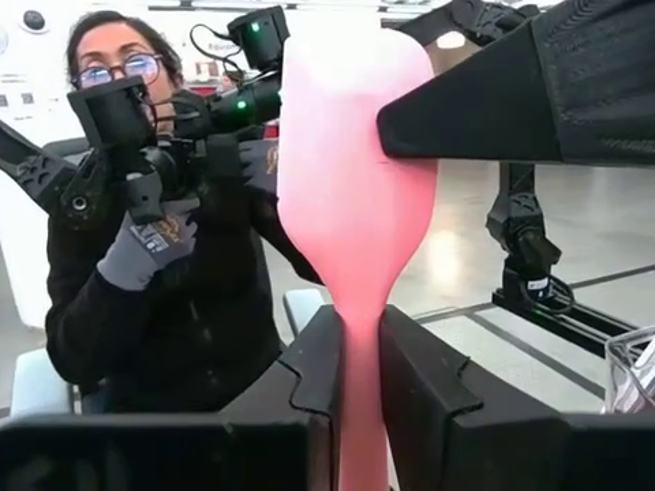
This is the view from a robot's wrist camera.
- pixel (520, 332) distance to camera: 96.0 inches.
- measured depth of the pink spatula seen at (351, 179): 4.1 inches.
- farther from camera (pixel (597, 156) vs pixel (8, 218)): Pixel (8, 218).
